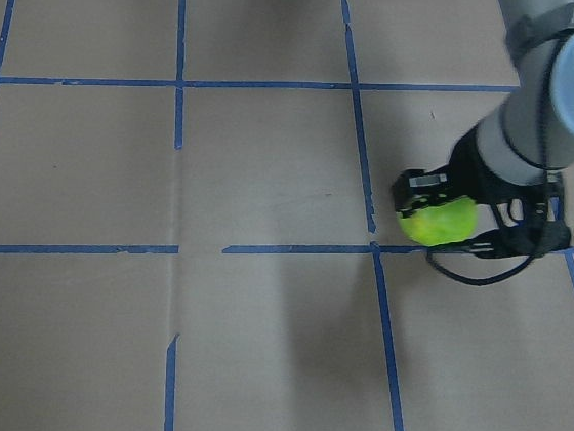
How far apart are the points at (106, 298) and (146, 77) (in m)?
0.31
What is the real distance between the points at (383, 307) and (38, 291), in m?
0.40
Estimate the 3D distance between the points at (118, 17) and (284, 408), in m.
0.58
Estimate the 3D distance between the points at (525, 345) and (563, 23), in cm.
44.5
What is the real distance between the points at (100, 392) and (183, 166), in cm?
28.7
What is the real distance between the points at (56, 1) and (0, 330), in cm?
47.7
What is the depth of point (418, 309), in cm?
83.0
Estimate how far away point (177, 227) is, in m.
0.87
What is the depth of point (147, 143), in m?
0.92
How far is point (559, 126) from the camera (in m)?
0.52
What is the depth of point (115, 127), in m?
0.94
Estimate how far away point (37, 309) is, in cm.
81.0
